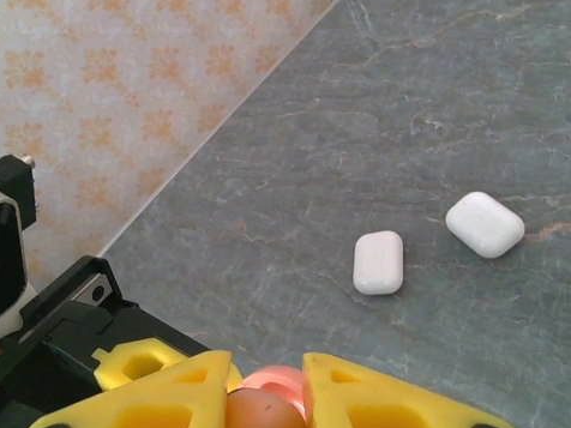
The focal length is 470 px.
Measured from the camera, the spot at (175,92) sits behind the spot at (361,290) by 29 cm.
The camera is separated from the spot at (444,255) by 42 cm.
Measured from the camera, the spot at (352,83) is 60 cm away.
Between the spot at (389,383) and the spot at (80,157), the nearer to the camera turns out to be the spot at (389,383).
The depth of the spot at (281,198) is 55 cm.
